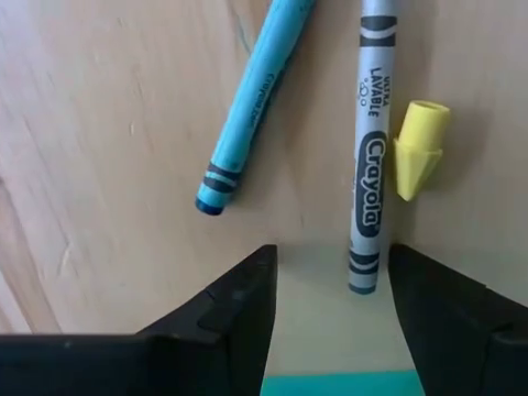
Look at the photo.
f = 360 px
The blue crayon @ (208, 201) on the left side of the tool? (Y/N) Y
The blue crayon @ (208, 201) - up or down from the gripper's centerline in the wrist image? up
